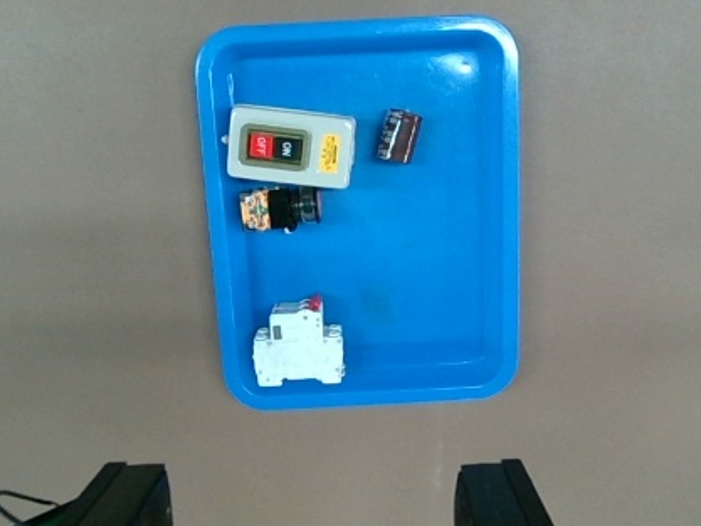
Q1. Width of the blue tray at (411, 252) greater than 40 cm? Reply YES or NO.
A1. NO

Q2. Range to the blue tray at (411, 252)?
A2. The blue tray at (411, 252) sits about 58.9 cm away.

